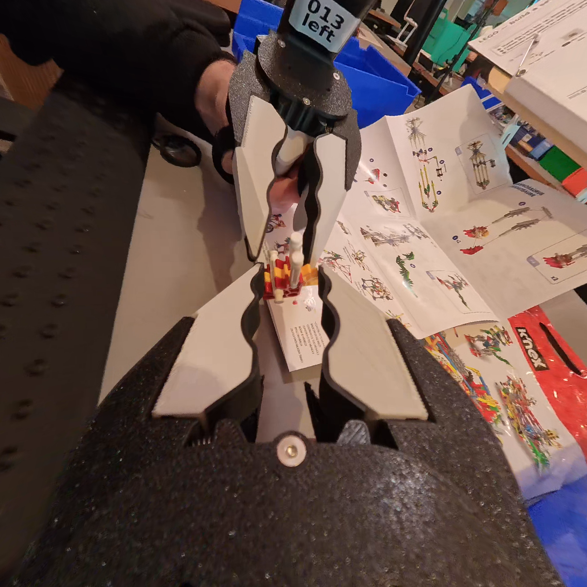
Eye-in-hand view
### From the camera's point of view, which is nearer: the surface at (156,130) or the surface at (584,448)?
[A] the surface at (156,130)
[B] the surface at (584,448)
[B]

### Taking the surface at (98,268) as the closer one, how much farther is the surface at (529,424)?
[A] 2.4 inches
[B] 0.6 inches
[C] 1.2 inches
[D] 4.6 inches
[A]

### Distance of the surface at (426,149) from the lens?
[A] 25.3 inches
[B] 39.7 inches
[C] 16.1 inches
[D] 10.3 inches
[C]

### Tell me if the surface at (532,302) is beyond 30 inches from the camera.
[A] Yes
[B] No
[B]

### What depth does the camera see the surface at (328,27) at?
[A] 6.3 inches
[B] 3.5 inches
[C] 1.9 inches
[A]

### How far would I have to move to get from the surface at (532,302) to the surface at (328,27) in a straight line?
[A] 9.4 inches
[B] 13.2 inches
[B]

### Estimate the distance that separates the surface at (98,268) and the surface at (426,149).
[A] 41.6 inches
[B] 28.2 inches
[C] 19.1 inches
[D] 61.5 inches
[C]

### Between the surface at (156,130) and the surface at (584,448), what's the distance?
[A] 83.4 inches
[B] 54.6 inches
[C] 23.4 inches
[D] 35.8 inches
[C]

